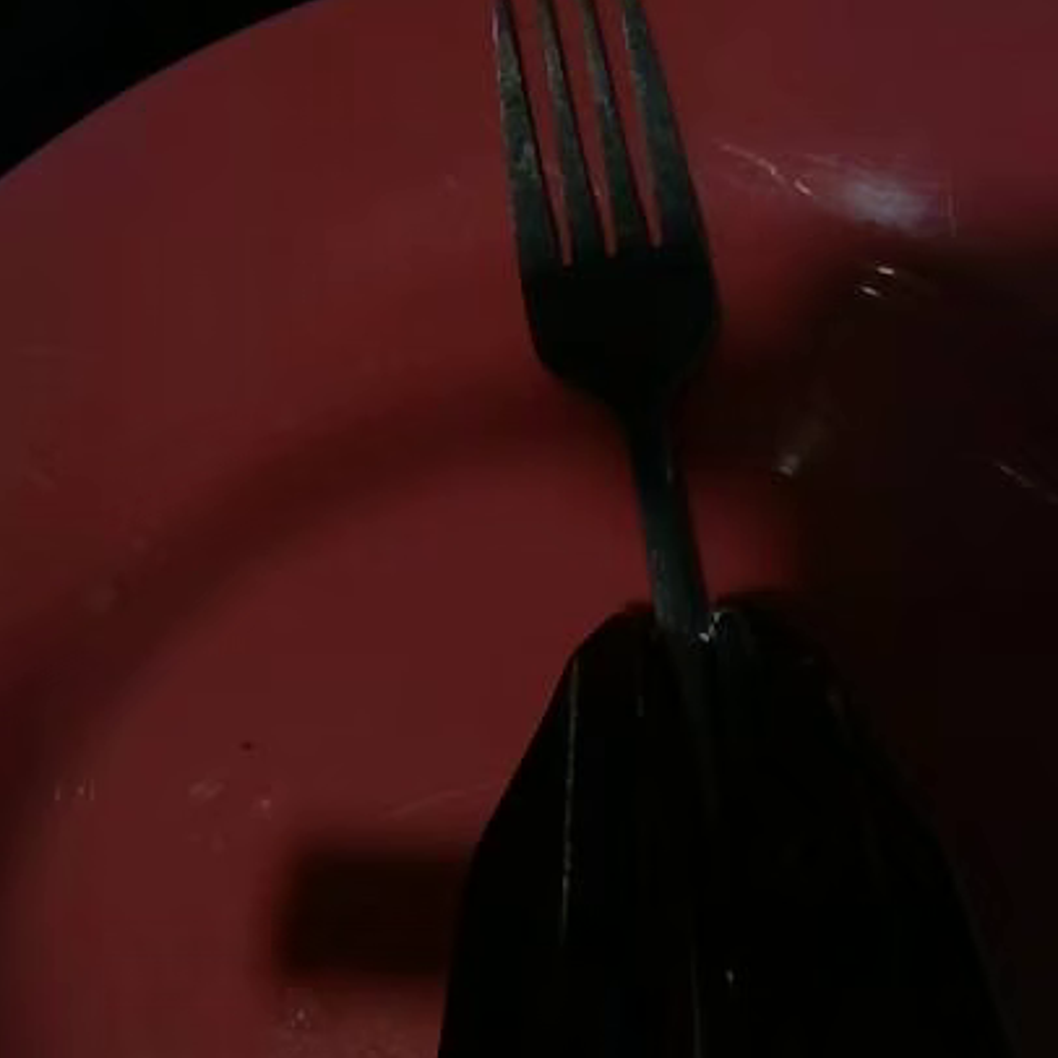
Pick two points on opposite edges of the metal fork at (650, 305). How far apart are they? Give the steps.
True size: about 2.2 cm
Opposite edges: (533, 330), (714, 292)
Size in the image = sqrt((714 - 533)^2 + (330 - 292)^2) = 185 px
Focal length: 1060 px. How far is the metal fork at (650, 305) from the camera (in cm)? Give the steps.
Distance = focal length * true size / size in the image = 1060 * 2.2 / 185 = 12.6 cm
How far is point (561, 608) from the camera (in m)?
0.116
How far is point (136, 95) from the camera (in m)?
0.128
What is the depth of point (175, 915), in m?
0.108
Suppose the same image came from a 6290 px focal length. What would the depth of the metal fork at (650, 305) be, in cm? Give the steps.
Distance = focal length * true size / size in the image = 6290 * 2.2 / 185 = 74.8 cm
